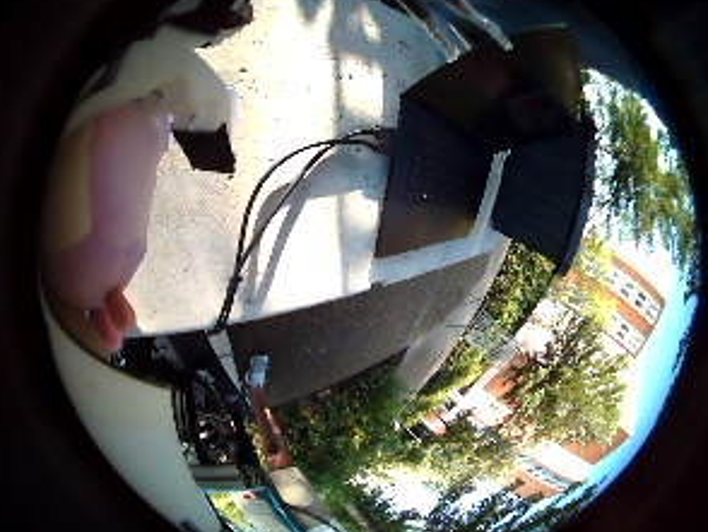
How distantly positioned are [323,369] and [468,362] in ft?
14.434

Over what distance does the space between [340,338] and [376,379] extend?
103.6cm

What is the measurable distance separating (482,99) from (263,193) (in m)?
0.306

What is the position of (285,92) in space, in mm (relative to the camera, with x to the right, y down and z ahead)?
(-71, -164, 121)

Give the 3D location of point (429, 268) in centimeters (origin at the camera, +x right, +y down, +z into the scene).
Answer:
(19.6, 0.9, 44.7)

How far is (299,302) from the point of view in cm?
27.1

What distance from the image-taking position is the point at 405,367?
246.0cm

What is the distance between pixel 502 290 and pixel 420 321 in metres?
2.718

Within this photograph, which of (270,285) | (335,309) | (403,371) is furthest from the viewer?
(403,371)

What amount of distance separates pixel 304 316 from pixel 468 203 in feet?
2.968

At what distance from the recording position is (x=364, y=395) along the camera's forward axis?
164.6 cm

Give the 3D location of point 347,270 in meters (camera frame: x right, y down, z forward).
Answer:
(-0.010, 0.008, 0.290)

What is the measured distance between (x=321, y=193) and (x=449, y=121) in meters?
0.241

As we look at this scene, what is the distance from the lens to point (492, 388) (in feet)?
13.133

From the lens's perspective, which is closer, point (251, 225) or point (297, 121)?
point (297, 121)

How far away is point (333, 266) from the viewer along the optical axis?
26.9 cm

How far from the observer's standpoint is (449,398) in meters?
4.634

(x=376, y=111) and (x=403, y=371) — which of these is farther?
(x=403, y=371)

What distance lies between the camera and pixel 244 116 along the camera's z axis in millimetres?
117

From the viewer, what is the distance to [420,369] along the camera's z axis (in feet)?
10.197

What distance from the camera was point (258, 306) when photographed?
23.7 centimetres

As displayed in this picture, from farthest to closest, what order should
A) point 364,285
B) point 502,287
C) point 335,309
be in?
1. point 502,287
2. point 335,309
3. point 364,285

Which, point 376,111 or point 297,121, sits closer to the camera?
point 297,121
